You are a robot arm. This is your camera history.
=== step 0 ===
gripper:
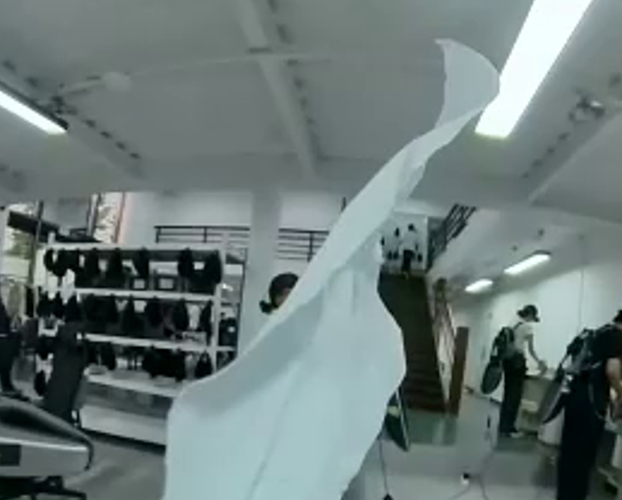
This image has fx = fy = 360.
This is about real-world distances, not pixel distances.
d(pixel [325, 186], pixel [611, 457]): 383 centimetres
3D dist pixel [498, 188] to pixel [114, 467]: 409 centimetres
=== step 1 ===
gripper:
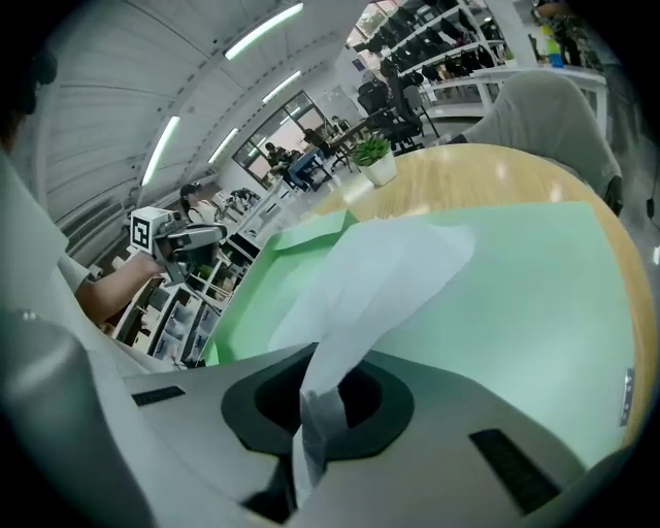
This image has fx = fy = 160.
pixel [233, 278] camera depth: 281 centimetres
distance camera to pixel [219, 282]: 257 centimetres
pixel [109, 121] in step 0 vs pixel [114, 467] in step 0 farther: Pixel [109, 121] in step 0
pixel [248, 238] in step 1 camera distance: 145 centimetres
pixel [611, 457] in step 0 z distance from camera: 241 centimetres
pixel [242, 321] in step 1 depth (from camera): 29 centimetres
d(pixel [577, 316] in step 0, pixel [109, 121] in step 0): 527 centimetres
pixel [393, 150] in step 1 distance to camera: 154 centimetres
